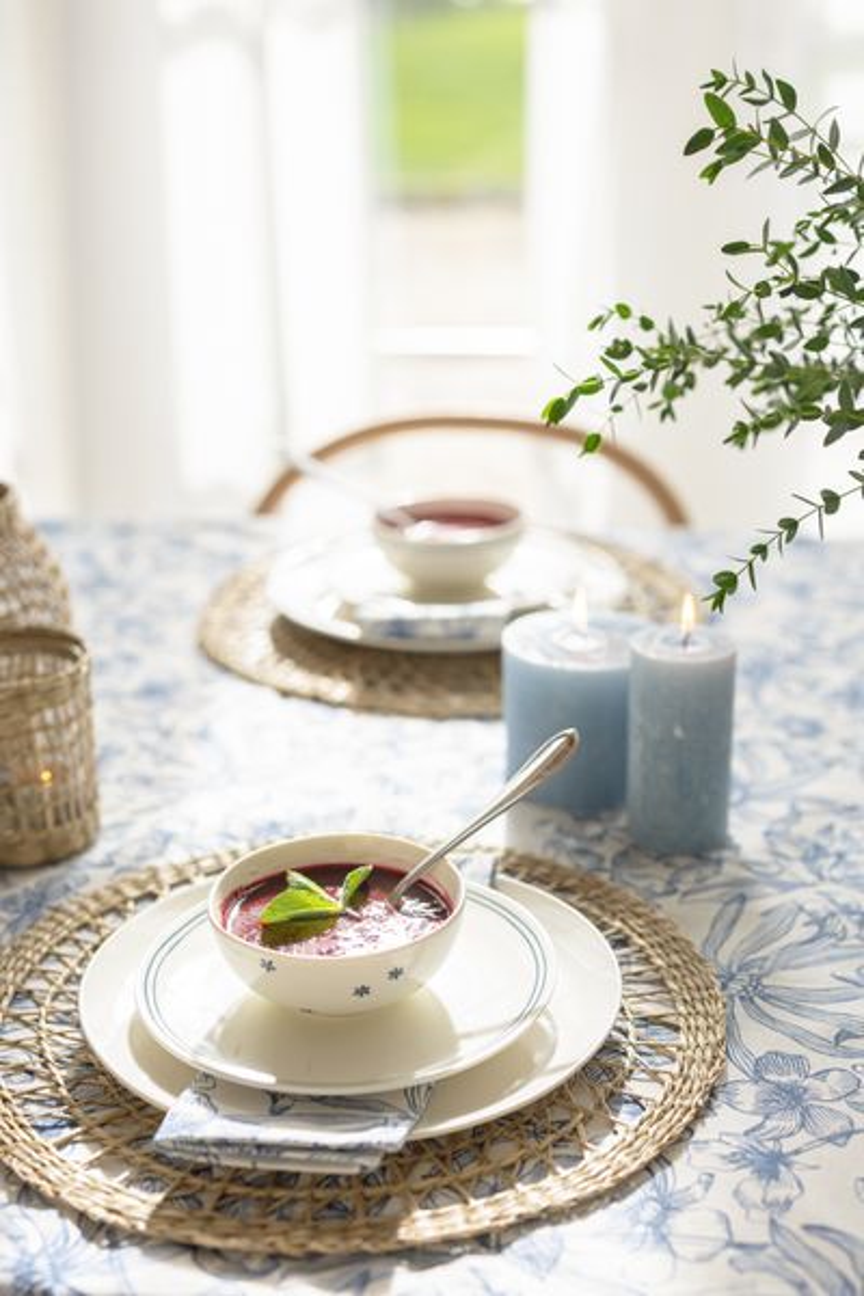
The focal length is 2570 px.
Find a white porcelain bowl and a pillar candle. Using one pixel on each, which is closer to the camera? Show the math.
White porcelain bowl: at (335, 968), depth ≈ 128.2 cm
Pillar candle: at (681, 739), depth ≈ 156.0 cm
Comparison: 128.2 < 156.0
Closer to the camera: white porcelain bowl
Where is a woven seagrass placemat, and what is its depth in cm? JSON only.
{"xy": [381, 670], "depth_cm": 184.5}
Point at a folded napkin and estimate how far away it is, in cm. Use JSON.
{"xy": [288, 1128], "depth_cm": 124.0}
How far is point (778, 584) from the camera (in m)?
2.056
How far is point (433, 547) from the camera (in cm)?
188.8
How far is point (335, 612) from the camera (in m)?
1.893
